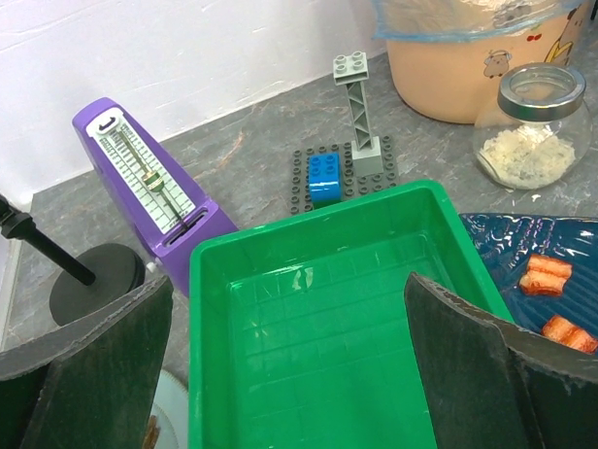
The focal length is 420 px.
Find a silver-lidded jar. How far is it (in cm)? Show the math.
Pixel: (532, 125)
Edge pixels: (532, 63), (532, 189)
Span in the image = 189 - 63 = 126 px
True span ≈ 11.8 cm
Distance = focal length * true span / span in the image = 420 * 11.8 / 126 = 39.3 cm
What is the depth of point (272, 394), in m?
0.364
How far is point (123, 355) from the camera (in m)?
0.104
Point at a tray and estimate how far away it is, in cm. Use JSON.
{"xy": [307, 388], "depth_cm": 35.9}
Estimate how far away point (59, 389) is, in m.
0.076
